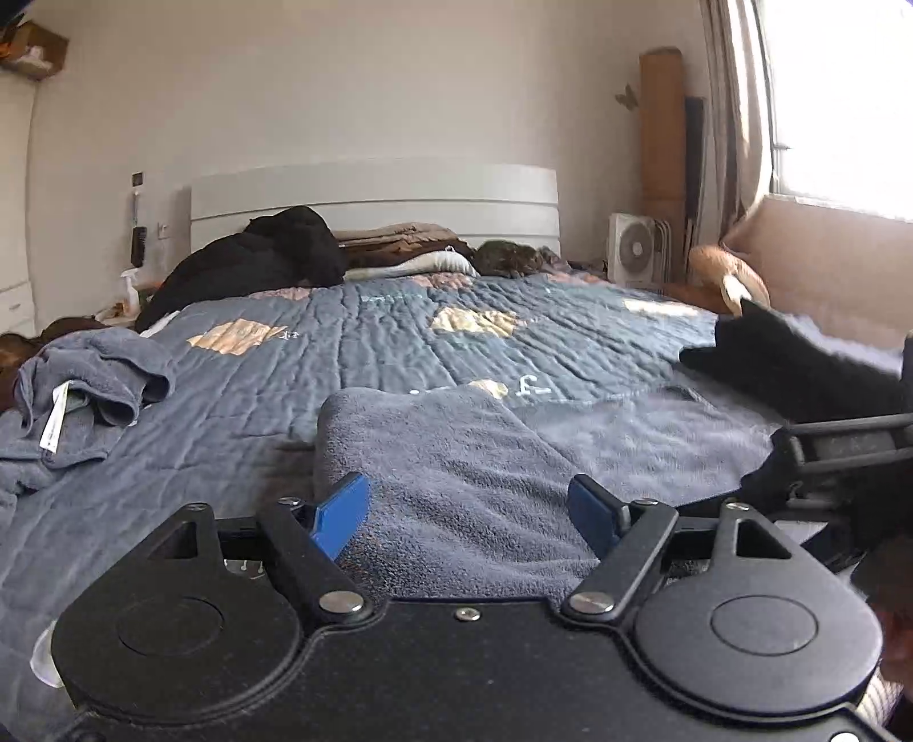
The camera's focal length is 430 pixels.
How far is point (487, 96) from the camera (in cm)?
169.3
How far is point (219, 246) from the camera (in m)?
1.297
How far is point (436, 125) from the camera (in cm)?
168.0
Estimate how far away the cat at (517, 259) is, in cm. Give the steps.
True size ≈ 28.1 cm
Edges: (472, 255), (542, 262)
Size in pixels = √((542 − 472)² + (262 − 255)²) = 70 px
Distance from the camera = focal length × true size / size in pixels = 430 × 28.1 / 70 = 172.6 cm
